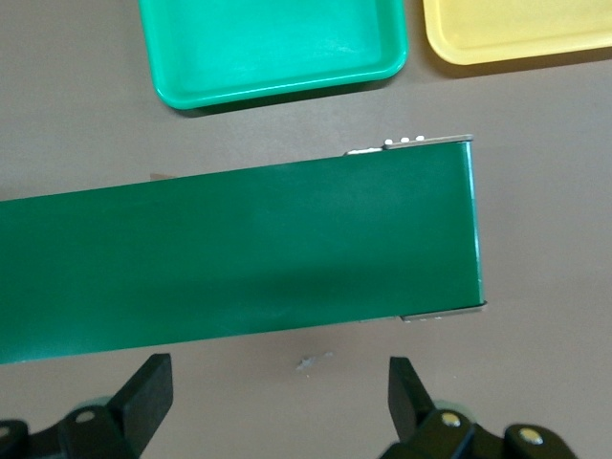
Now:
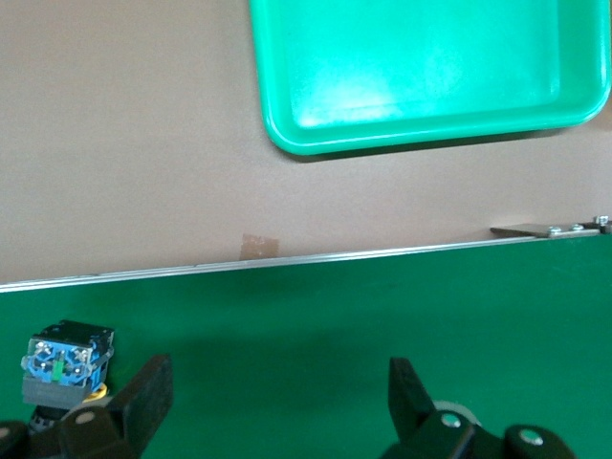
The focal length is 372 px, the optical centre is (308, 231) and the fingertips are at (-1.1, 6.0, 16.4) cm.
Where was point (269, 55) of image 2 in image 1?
[154, 38]
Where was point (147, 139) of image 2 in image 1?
[75, 105]
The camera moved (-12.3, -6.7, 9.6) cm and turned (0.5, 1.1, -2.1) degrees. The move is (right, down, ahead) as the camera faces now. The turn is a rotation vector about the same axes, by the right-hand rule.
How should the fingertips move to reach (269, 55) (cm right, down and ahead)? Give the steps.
Match in image 1: (154, 38)
Lens distortion: small
Without the rotation = (154, 38) rotated by (-0.5, -1.1, 2.1) degrees = (153, 35)
Disparity in x = 153 - 269 = -116 px
Pixels from centre = 153 - 308 = -155 px
Depth = (focal length × move right - pixels from centre × move ahead) / disparity = (372 × (-12.3) - (-155) × 9.6) / (-116) = (-4575.6 - (-1488)) / (-116) = -3087.6 / (-116) = 26.6 cm
Right of the camera = (x - centre x) × depth / focal length = (269 - 308) × 26.6 / 372 = -2.8 cm
Down from the camera = (y - centre y) × depth / focal length = (55 - 231) × 26.6 / 372 = -12.6 cm
Offset = (right, down, depth) - fingertips = (-2.8, -12.6, 26.6) - (-1.1, 6.0, 16.4) = (-1.7, -18.6, 10.2) cm
If I closed now, would that point be between the fingertips? no
